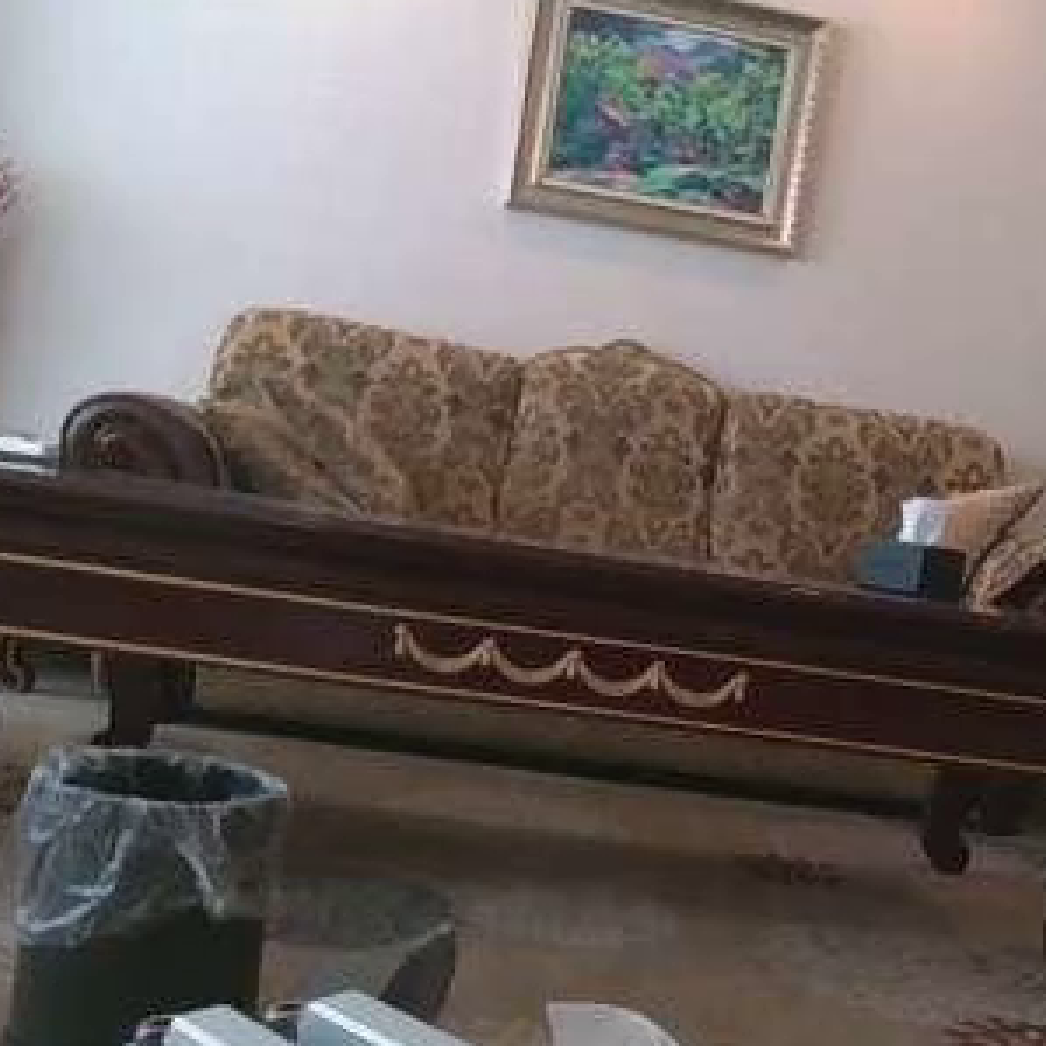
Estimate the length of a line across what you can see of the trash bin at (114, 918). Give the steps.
Real size ≈ 21.0 cm
Edges: (14, 903), (259, 940)
Size in the image = √((259 − 14)² + (940 − 903)²) = 248 px
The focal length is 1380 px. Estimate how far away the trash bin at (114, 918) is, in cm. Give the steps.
Distance from the camera = focal length × real size ÷ size in the image = 1380 × 21.0 ÷ 248 = 116.9 cm
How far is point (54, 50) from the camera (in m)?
3.544
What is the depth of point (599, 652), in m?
1.768
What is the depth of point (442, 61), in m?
3.656
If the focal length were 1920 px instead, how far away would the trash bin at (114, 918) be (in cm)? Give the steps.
Distance from the camera = focal length × real size ÷ size in the image = 1920 × 21.0 ÷ 248 = 162.6 cm
